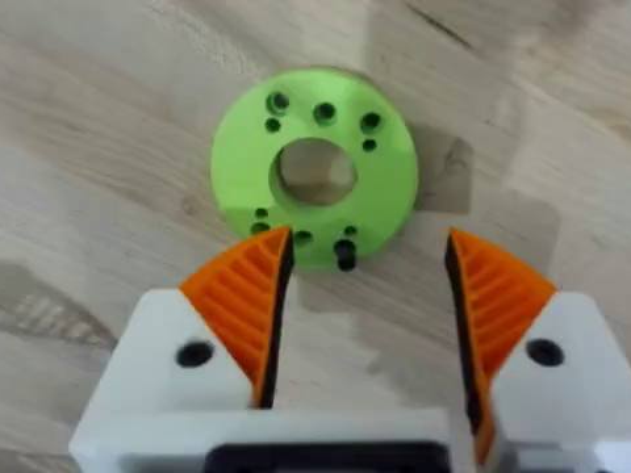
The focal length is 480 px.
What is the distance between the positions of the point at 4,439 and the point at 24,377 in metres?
0.054

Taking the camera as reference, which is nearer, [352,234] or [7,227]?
[352,234]

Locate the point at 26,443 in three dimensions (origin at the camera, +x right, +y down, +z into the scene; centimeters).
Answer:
(-17.3, 12.5, 31.3)

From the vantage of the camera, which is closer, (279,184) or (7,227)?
(279,184)

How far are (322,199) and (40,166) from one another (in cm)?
12.9

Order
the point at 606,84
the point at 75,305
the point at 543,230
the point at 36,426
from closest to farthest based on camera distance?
the point at 606,84 < the point at 543,230 < the point at 75,305 < the point at 36,426

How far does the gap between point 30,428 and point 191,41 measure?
249mm

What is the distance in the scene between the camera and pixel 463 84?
0.655ft

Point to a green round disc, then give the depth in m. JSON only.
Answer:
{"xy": [313, 171], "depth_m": 0.219}

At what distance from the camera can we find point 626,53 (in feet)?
0.617

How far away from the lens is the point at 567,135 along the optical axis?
8.04 inches

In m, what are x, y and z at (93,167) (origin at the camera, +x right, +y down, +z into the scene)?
(-0.100, -0.032, 0.231)

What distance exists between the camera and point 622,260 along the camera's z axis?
0.227m

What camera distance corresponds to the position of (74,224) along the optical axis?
0.244 meters

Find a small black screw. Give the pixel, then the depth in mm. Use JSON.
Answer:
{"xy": [346, 252], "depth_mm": 214}

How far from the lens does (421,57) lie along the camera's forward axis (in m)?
0.197

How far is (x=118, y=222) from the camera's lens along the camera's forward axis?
241mm

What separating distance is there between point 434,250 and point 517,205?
44 millimetres

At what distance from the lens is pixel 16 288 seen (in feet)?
0.861
